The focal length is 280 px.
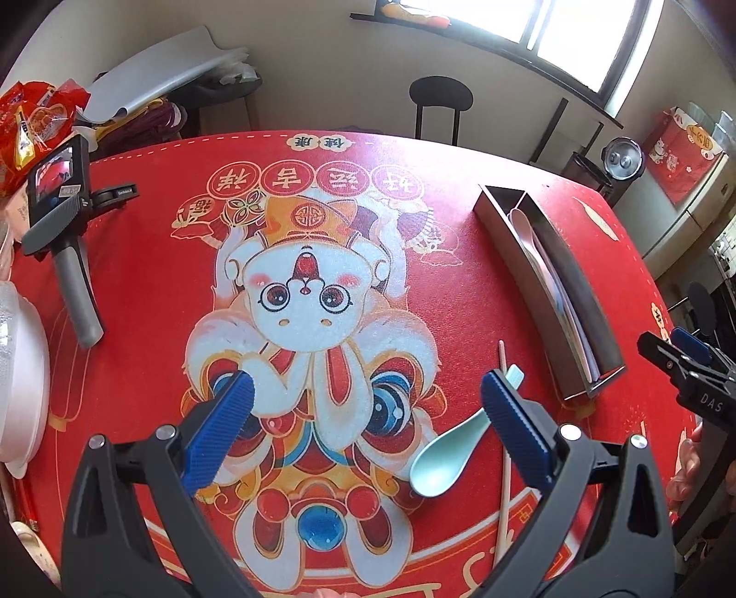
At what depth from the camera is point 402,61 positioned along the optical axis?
31.93 inches

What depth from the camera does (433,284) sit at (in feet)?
0.917

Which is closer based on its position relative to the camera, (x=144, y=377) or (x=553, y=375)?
(x=144, y=377)

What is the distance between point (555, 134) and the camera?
1071 mm

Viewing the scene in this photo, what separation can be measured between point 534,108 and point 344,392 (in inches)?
58.28

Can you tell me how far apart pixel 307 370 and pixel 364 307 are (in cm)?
7.5

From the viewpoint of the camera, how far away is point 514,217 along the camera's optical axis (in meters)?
0.325

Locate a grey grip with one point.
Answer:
(60, 230)

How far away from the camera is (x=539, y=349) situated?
259 mm

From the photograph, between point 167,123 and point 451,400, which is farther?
point 167,123

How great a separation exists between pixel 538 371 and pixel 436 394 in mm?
120

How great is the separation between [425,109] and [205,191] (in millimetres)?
1066

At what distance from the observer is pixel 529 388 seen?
0.767 feet

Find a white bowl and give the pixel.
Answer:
(19, 377)

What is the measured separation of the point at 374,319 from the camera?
249 mm

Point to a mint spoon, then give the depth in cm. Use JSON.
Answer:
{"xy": [442, 456], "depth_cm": 18.1}

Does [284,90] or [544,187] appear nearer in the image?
[544,187]

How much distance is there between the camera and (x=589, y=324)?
10.57 inches

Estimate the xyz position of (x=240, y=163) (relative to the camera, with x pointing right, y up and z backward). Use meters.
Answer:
(-0.180, 0.186, -0.341)

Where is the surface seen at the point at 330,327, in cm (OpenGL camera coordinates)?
(-3.2, -2.7, -23.8)

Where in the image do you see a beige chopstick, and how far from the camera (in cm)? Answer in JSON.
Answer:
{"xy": [505, 479], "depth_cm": 18.2}

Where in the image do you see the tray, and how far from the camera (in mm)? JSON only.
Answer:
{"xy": [506, 258], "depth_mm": 309}
